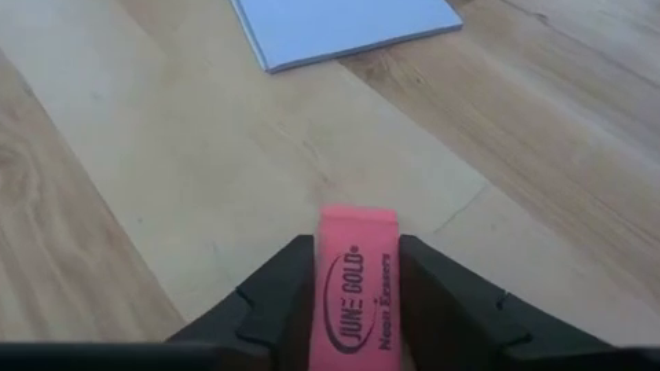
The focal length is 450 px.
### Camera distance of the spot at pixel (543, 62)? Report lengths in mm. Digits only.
151

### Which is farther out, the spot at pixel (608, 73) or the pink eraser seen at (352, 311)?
spot at pixel (608, 73)

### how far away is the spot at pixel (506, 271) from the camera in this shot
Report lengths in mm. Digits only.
109

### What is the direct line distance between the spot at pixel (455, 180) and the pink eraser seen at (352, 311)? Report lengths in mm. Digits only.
51

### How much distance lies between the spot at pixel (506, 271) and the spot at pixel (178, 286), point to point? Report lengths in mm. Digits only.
78

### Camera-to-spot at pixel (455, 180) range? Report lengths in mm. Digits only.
123

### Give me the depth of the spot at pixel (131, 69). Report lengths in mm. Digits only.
140

